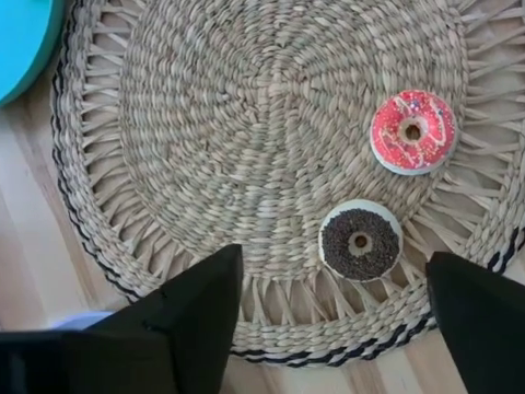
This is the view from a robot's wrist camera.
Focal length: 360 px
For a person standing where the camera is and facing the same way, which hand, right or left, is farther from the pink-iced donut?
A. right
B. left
B
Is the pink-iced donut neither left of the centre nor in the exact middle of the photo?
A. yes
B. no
A
